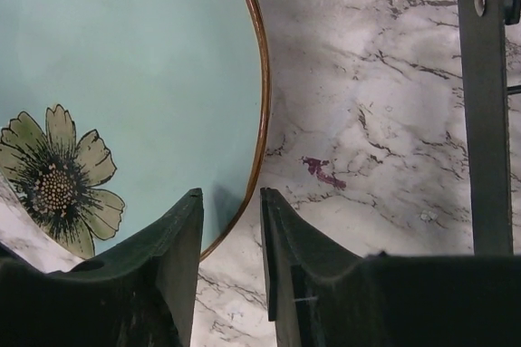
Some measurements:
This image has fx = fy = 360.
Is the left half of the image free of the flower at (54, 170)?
no
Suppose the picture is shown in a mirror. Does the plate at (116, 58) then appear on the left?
no
